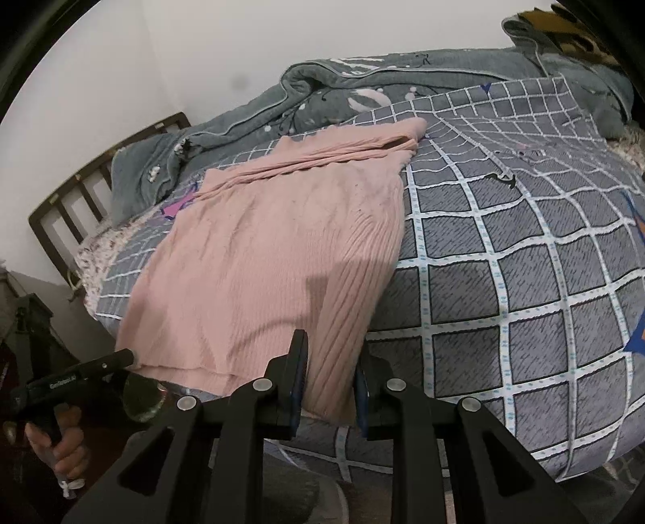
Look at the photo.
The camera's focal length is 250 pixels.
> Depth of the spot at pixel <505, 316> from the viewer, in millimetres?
Looks like 98 millimetres.
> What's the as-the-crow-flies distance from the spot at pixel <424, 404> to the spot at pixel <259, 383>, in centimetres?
approx 5.4 centimetres
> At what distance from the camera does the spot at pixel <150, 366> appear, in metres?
Close to 0.171 metres.
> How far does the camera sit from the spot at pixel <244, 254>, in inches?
Around 7.7 inches.
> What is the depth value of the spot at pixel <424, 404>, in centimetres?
I'd estimate 6.5 centimetres.
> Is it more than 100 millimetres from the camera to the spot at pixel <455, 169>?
yes
